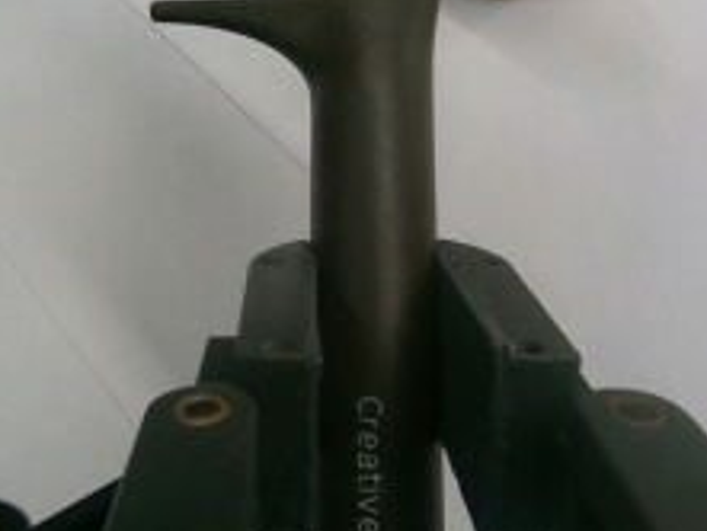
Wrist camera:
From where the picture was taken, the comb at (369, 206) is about 3.6 inches away.
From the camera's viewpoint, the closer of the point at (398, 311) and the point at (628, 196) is the point at (398, 311).
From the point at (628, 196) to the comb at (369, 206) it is 6.7 inches.
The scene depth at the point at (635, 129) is 9.8 inches.
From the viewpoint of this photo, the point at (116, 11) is 10.4 inches away.
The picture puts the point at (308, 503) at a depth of 3.1 inches.
